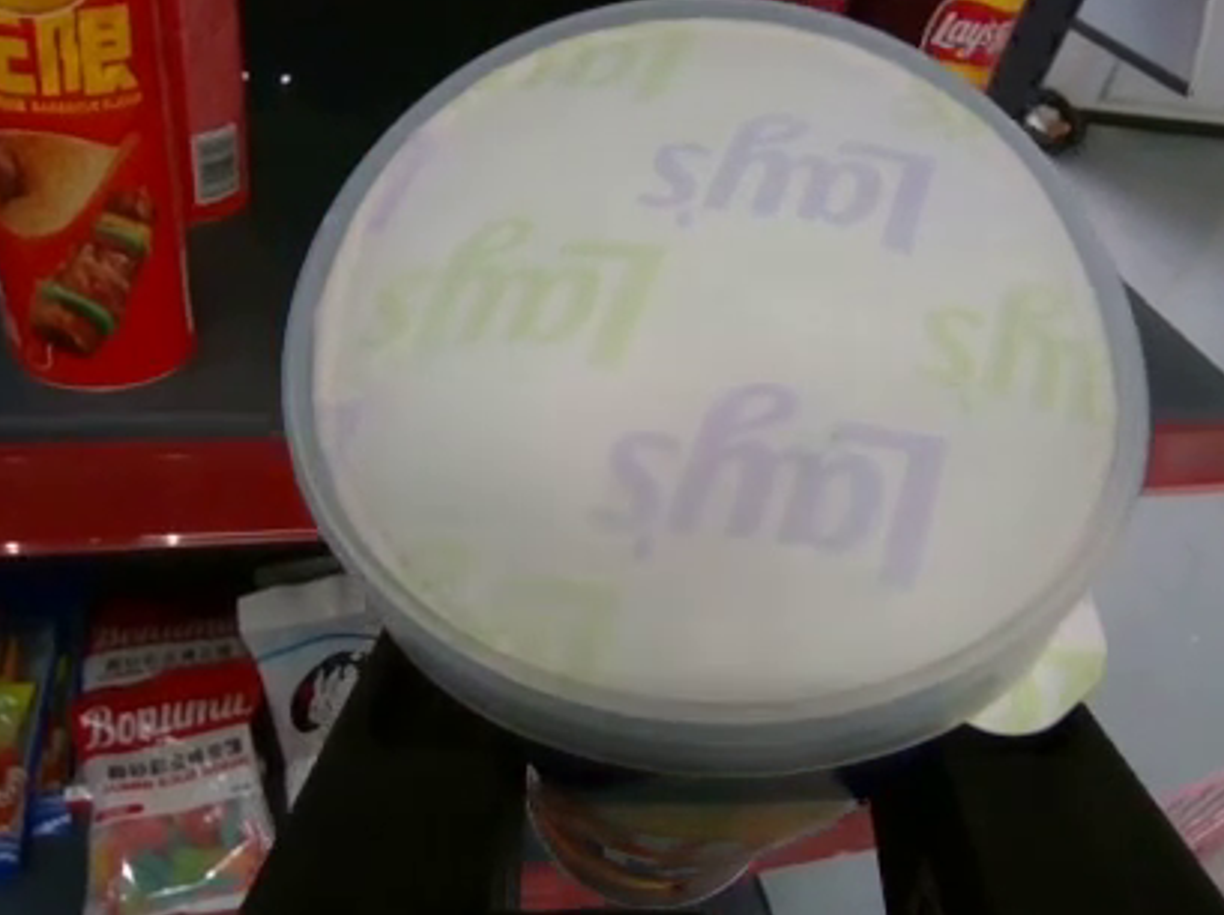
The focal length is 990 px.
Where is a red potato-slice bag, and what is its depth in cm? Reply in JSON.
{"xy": [169, 761], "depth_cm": 68.0}
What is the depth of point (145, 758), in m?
0.678
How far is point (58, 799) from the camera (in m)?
0.672
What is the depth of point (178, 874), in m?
0.649
